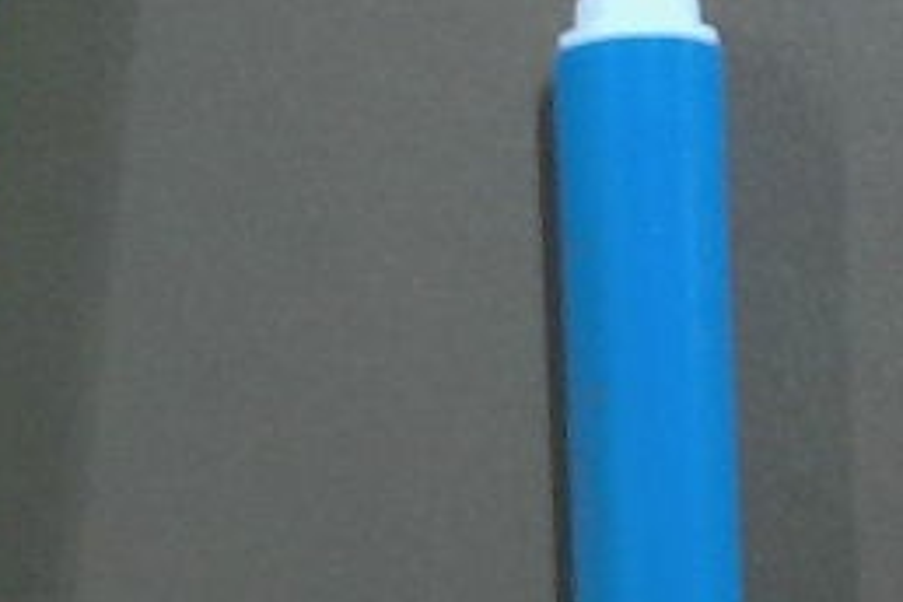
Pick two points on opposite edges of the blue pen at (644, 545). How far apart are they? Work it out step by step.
True size ≈ 1.4 cm
Opposite edges: (570, 548), (738, 542)
Apparent size = √((738 - 570)² + (548 - 542)²) = 168 px
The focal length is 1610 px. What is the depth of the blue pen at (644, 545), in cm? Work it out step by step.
Distance = focal length × true size / apparent size = 1610 × 1.4 / 168 = 13.4 cm
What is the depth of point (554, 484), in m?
0.151
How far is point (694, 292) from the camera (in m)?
0.130
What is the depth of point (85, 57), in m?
0.152
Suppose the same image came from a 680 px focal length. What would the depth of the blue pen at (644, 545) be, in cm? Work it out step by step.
Distance = focal length × true size / apparent size = 680 × 1.4 / 168 = 5.7 cm
